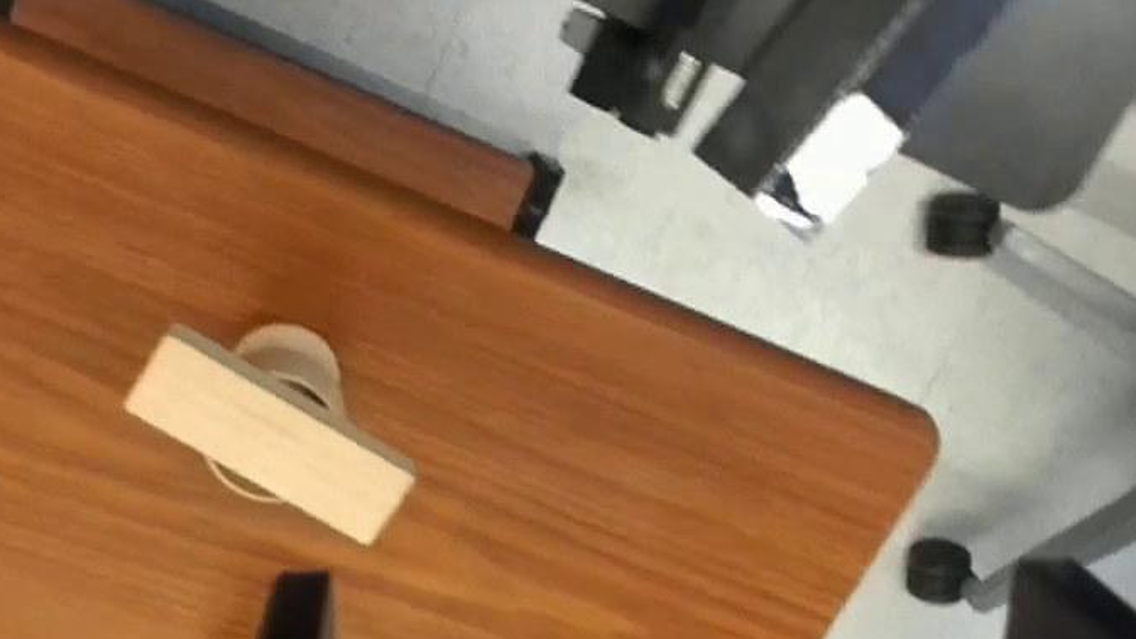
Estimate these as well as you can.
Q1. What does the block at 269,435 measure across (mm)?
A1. ~33 mm

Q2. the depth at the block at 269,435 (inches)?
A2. ~15.2 in

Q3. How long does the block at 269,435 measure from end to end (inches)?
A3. ~3.5 in

